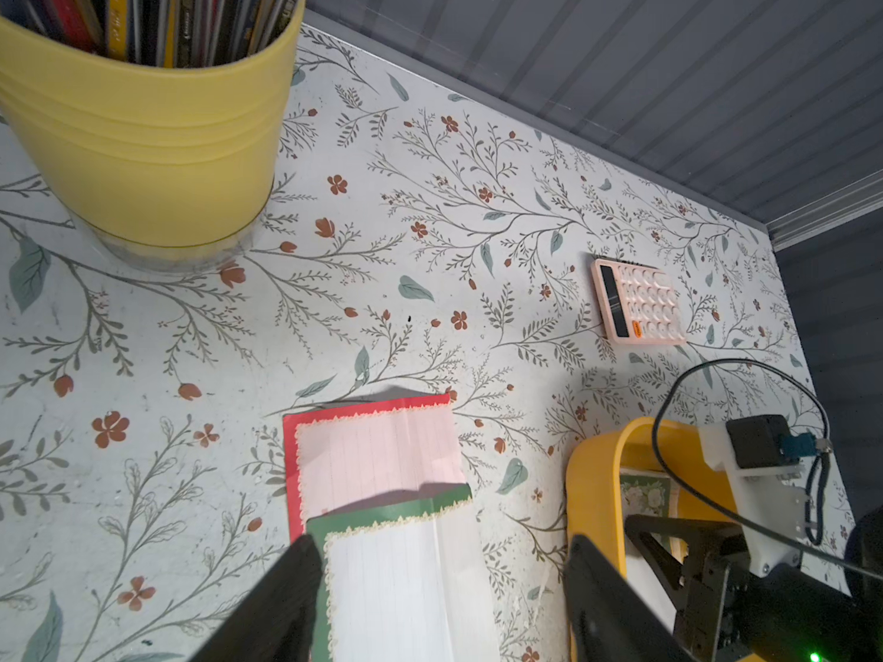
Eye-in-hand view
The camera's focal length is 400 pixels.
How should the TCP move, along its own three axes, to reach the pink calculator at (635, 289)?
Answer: Right: 21.0 centimetres / down: 6.8 centimetres / forward: 33.6 centimetres.
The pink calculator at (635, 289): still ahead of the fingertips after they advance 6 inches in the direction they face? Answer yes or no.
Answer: Yes.
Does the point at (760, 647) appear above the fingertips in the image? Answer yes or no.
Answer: No.
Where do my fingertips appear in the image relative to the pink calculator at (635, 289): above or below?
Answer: Below.
